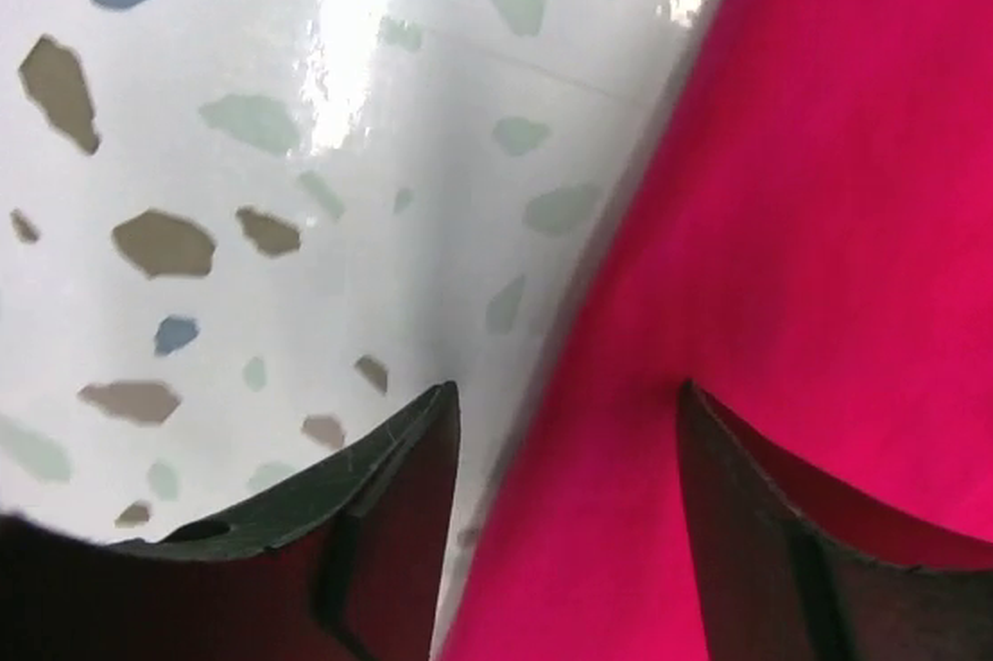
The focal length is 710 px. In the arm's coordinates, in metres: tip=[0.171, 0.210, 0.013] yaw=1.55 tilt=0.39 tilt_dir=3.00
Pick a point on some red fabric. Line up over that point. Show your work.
Red fabric: at (873, 242)
Going straight down, the gripper lands at: (564, 390)
Gap right in the image ≈ 0.060 m
Gap up in the image ≈ 0.034 m
Image right, in the arm's axes = (cos(yaw), sin(yaw)) = (cos(1.55), sin(1.55)) = (0.021, 1.000)
Image up, in the arm's axes = (-sin(yaw), cos(yaw)) = (-1.000, 0.021)
Move = gap right × image right + gap up × image up = 0.060 × (0.021, 1.000) + 0.034 × (-1.000, 0.021) = (-0.033, 0.061) m
Goal = tip + move = (0.171, 0.210) + (-0.033, 0.061) = (0.138, 0.271) m
Length of the move = √((-0.033)² + 0.061²) = 0.069 m
Lined up to begin with (within 0.02 m)? 0.069 ≥ 0.02, so no
